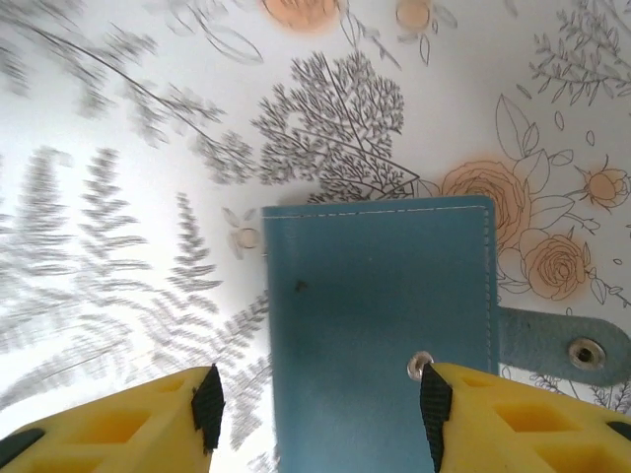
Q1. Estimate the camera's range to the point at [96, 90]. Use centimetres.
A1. The point at [96, 90] sits about 13.0 centimetres away.

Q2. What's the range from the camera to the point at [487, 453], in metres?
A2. The camera is 0.061 metres from the point at [487, 453].

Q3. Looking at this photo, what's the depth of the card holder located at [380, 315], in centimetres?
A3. The camera is 12.2 centimetres from the card holder located at [380, 315].

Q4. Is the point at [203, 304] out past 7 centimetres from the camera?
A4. Yes

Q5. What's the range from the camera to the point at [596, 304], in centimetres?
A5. About 16.1 centimetres.

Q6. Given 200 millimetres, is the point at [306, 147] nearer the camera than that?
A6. Yes

